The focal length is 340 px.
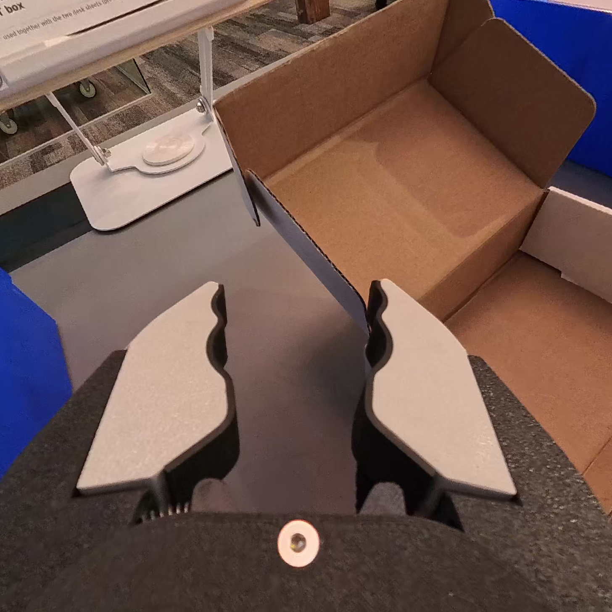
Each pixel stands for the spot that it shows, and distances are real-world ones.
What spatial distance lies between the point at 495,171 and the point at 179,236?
0.259 meters

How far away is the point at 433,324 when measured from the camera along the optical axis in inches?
4.06

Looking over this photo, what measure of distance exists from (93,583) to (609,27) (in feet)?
1.163

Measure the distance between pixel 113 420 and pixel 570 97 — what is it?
0.236 meters

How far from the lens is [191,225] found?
0.323m

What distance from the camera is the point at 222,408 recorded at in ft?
0.243

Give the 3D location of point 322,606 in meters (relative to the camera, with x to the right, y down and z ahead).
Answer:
(0.002, 0.039, 0.043)

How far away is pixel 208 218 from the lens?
0.325 metres

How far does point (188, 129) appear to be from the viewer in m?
0.419

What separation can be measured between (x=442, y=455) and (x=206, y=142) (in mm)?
426

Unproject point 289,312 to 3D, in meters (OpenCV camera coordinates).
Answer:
(-0.013, 0.004, 0.249)

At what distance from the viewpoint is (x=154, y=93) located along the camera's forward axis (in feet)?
7.684

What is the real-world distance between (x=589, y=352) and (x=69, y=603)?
0.819 ft

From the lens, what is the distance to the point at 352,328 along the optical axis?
23.3 cm

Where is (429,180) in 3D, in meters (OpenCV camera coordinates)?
(0.071, -0.072, 0.196)

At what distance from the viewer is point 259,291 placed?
0.866ft

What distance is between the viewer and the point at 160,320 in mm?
101

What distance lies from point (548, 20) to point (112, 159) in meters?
0.439
